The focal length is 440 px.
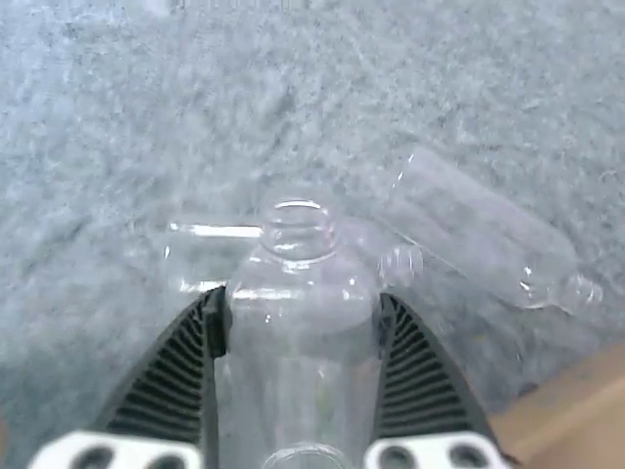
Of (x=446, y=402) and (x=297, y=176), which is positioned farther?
(x=297, y=176)

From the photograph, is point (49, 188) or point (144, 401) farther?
point (49, 188)

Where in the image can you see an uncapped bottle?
(298, 294)

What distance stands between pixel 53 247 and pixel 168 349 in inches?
5.42

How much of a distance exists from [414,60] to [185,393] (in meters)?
0.241

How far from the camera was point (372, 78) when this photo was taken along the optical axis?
0.858 ft

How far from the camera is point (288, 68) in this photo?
10.09 inches

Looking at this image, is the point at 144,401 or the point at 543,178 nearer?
the point at 144,401

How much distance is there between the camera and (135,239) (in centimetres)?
21.2

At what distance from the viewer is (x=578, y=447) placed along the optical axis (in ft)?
0.674

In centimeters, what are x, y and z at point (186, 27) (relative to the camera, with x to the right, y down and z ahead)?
(-7.9, -12.1, 25.8)

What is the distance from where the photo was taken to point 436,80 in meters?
0.266

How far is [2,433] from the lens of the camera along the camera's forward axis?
0.179 m

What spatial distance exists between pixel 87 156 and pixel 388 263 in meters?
0.161

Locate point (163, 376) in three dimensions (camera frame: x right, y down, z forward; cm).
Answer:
(-3.4, 3.1, 9.6)

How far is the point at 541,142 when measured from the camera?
25.7 cm

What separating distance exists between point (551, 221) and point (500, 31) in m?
0.131

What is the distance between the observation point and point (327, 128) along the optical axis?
246 mm
